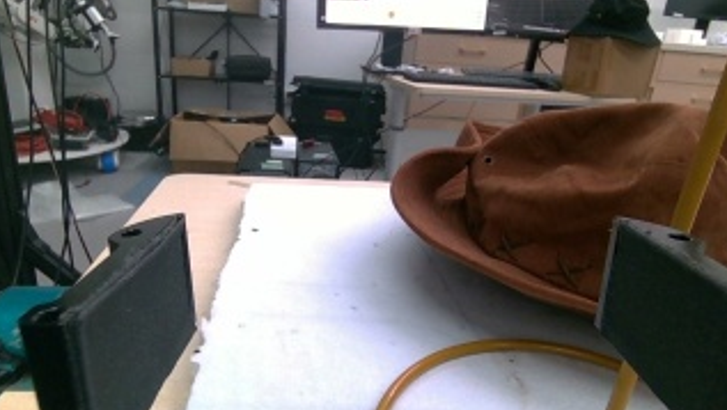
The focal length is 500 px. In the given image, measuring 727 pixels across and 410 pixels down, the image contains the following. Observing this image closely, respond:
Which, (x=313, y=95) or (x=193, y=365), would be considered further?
(x=313, y=95)

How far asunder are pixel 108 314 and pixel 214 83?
11.124ft

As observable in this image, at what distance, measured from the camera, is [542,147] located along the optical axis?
35.7 cm

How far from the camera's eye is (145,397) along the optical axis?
0.260 ft

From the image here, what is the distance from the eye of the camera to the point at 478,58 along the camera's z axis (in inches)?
106.75

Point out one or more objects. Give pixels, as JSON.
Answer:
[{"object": "stand", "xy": [714, 113]}]

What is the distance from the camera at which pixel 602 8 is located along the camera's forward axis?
1635 millimetres

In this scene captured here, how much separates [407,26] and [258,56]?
159.1cm

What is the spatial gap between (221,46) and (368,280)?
3281mm

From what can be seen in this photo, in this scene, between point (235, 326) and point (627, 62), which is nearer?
point (235, 326)

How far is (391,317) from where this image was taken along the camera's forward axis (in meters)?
0.30

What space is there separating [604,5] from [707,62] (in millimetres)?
741

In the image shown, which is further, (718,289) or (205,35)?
(205,35)

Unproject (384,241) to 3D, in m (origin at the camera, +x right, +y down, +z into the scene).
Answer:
(0.016, 0.030, 0.407)

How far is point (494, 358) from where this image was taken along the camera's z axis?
0.27 m

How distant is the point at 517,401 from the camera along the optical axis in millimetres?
240

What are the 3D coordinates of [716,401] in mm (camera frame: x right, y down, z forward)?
(51, 29, 73)

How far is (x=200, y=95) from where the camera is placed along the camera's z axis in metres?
3.25
